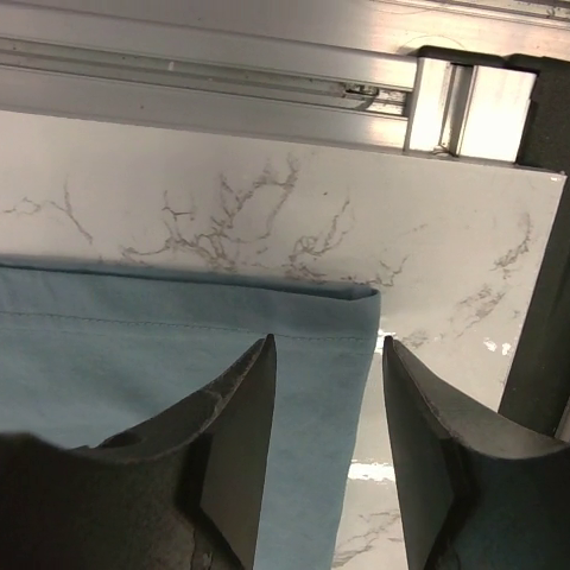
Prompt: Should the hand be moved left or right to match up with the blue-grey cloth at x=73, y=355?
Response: left

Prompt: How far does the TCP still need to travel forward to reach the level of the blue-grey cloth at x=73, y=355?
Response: 0.009 meters

